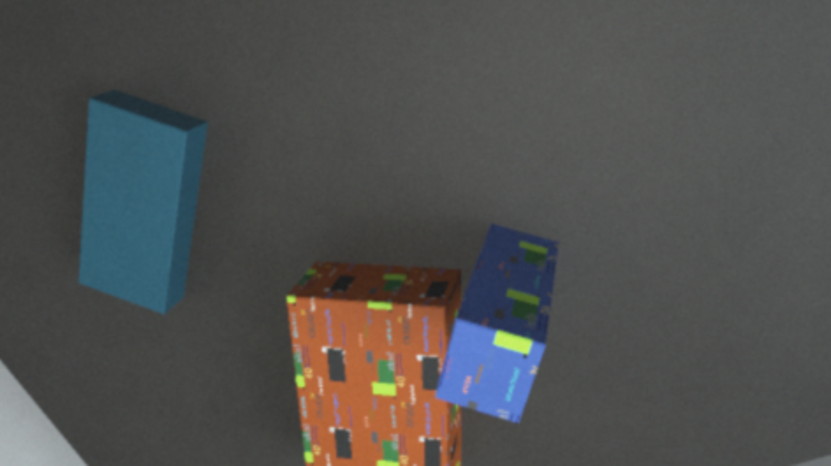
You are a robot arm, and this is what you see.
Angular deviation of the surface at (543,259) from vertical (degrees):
0
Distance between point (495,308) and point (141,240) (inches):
9
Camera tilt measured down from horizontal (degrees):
66
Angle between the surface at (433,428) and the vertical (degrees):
90
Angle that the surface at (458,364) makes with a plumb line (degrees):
90
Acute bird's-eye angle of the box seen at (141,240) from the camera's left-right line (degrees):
74
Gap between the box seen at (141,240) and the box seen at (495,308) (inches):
7
